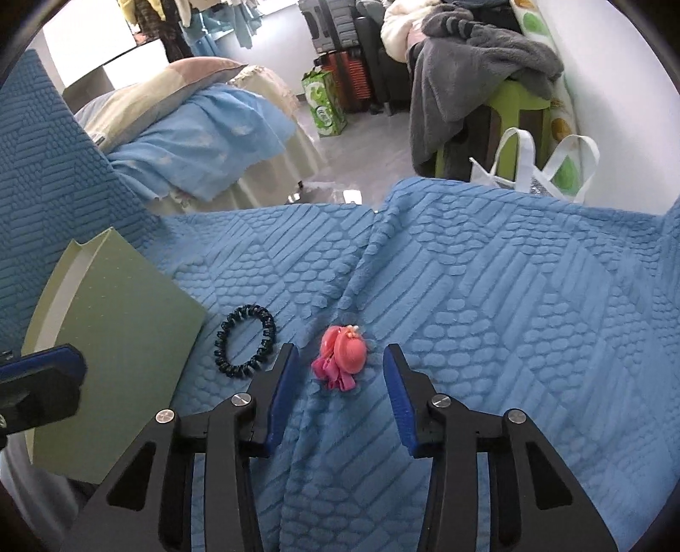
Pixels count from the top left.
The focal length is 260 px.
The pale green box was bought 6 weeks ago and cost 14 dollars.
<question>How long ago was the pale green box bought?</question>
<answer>6 weeks ago</answer>
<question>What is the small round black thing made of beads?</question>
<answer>It looks like a beaded bracelet or hair tie.</answer>
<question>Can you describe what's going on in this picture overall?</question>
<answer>A black gripper with blue pads on its jaws is positioned around a small pink object on a blue textured cover. A dark beaded ring and a pale green box are also on the cover. Behind it is a cluttered room with bedding, luggage, bags and hanging clothes.</answer>
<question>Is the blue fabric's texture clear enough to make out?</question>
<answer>Yes, its raised pattern of lines and rounded shapes is easy to see.</answer>
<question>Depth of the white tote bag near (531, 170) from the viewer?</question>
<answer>243 mm.</answer>
